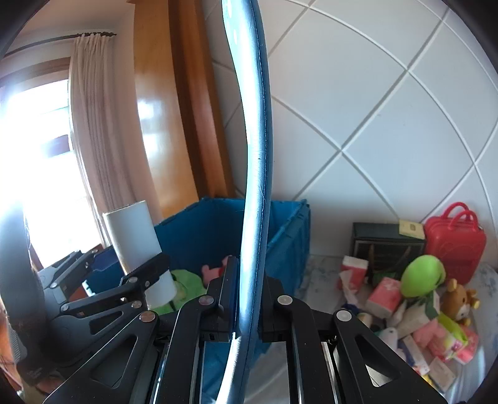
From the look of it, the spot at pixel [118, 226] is 13.9 centimetres from the camera.
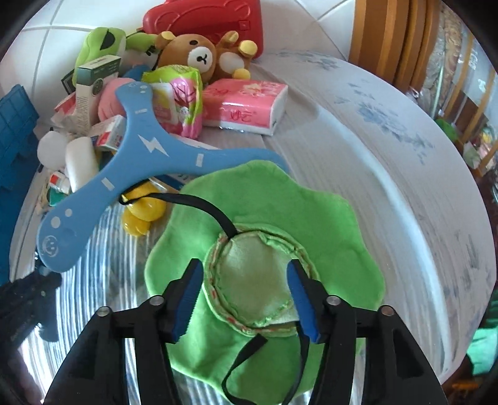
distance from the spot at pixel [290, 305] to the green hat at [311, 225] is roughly 7.4 centimetres
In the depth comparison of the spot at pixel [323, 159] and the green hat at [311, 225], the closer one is the green hat at [311, 225].
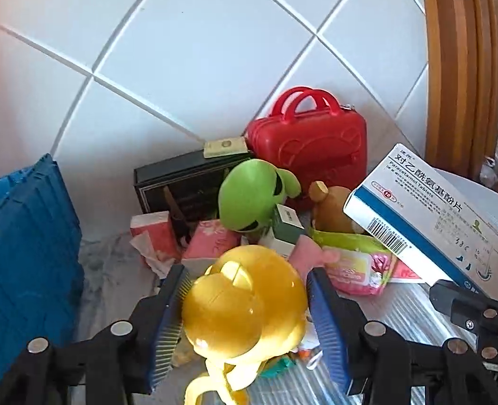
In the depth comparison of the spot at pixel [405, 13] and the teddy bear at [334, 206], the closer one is the teddy bear at [334, 206].
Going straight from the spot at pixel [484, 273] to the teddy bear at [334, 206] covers 40.4 centimetres.
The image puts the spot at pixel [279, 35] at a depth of 67.4 centimetres.
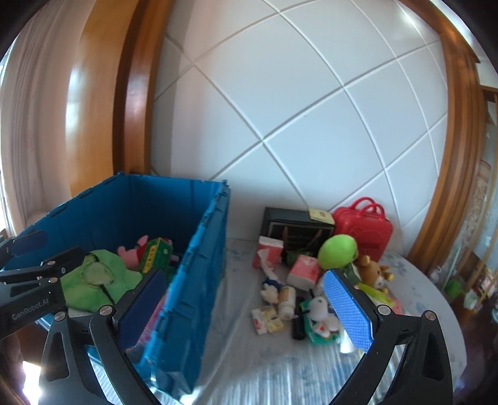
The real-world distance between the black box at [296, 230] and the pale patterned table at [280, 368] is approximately 47.2 centimetres.
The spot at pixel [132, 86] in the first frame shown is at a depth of 97.2 centimetres.
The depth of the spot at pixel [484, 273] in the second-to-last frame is 13.0 centimetres.
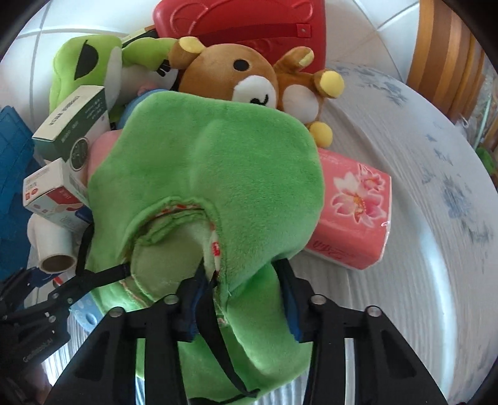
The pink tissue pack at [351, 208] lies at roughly 13.1 centimetres from the camera.
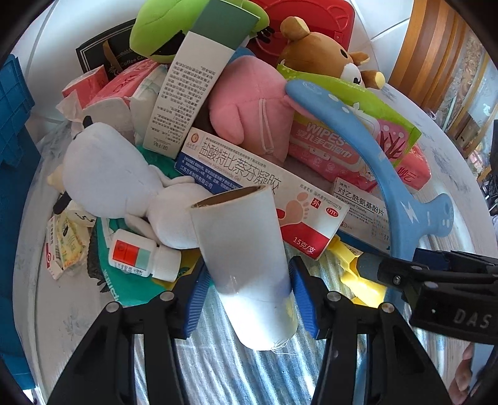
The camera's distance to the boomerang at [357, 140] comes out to 11.4 centimetres.
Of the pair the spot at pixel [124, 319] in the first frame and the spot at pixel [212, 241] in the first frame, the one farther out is the spot at pixel [212, 241] in the first frame.
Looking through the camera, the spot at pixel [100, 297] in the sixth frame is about 13.5 centimetres away.
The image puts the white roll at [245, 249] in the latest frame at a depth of 8.4 centimetres.
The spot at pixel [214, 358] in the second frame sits 11.9 centimetres from the camera.
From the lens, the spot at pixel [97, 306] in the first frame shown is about 9.0 centimetres away.
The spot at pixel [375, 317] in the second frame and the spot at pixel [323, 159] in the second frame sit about 19.5 centimetres from each other.
